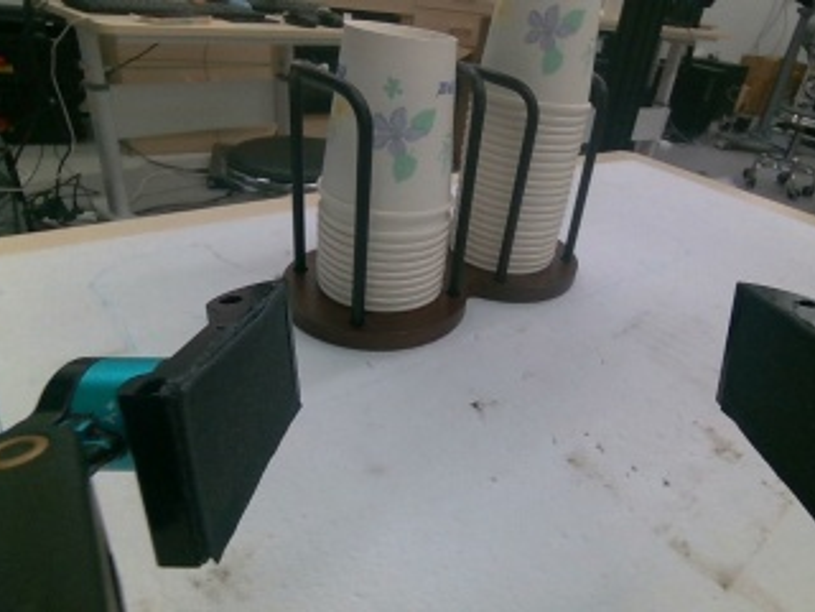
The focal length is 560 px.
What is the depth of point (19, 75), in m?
2.096
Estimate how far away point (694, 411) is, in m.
0.279
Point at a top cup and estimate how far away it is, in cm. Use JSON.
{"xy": [543, 31], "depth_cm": 28.9}
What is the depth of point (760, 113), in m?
4.077
